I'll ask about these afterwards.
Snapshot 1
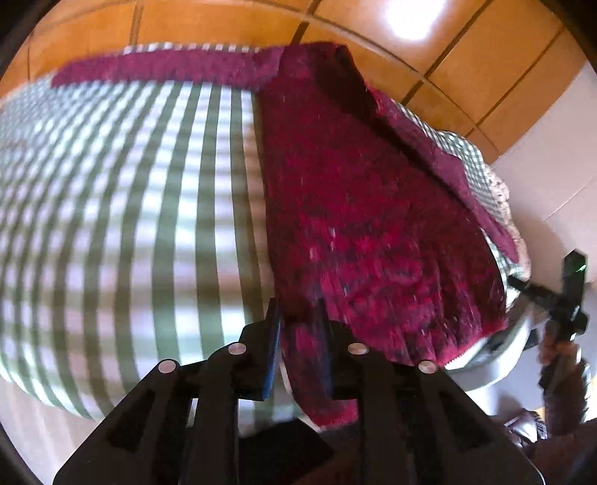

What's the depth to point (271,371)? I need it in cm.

Estimated at 7.3 centimetres.

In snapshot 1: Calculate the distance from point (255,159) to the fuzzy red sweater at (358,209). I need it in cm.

Roughly 11.0 centimetres.

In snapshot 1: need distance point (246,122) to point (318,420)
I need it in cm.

Approximately 29.2 centimetres.

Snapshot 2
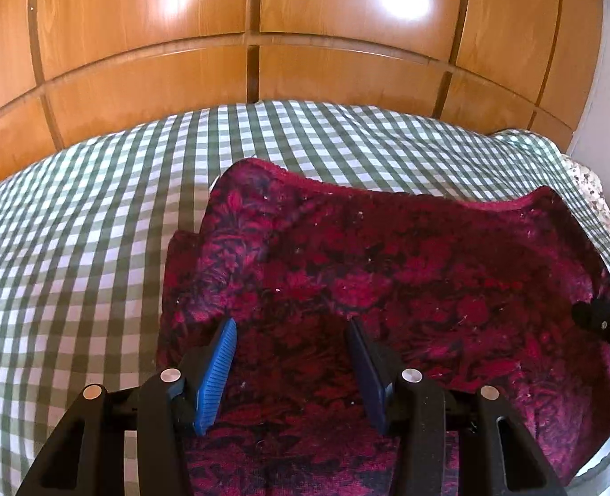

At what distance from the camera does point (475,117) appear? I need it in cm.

54.1 centimetres or so.

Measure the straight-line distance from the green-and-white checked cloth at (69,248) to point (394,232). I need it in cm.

27.4 centimetres

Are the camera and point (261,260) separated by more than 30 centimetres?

No

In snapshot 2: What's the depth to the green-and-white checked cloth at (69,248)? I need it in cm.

18.5 centimetres from the camera.

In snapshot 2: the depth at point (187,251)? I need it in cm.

16.3 centimetres from the camera.

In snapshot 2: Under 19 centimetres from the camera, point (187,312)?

Yes

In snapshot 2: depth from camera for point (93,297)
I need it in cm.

15.7 centimetres, roughly.

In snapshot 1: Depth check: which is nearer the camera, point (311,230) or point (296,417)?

Pretty sure it's point (296,417).

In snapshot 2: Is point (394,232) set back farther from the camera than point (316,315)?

Yes

